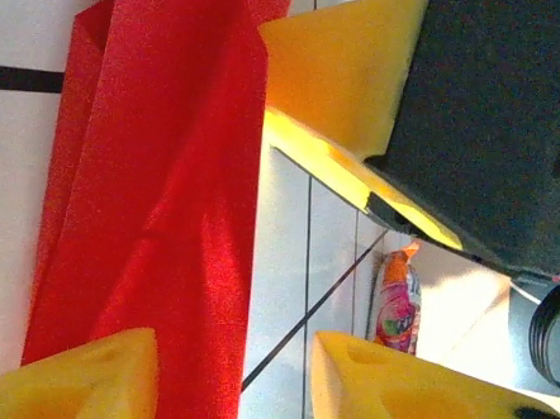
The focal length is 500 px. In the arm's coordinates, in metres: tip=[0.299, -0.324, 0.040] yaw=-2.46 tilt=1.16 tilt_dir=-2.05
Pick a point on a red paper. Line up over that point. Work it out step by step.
Red paper: pixel (165, 181)
Where the gripper would land: (107, 326)
Gap right in the image ≈ 0.020 m
Gap up in the image ≈ 0.030 m
Image right, in the arm's axes = (cos(yaw), sin(yaw)) = (cos(-2.46), sin(-2.46)) = (-0.777, -0.630)
Image up, in the arm's axes = (-sin(yaw), cos(yaw)) = (0.630, -0.777)
Move = gap right × image right + gap up × image up = 0.020 × (-0.777, -0.630) + 0.030 × (0.630, -0.777) = (0.003, -0.036) m
Target = tip + move = (0.299, -0.324) + (0.003, -0.036) = (0.302, -0.360) m
Distance to move = √(0.003² + (-0.036)²) = 0.036 m
Lined up before moving (within 0.02 m)? 0.036 ≥ 0.02, so no
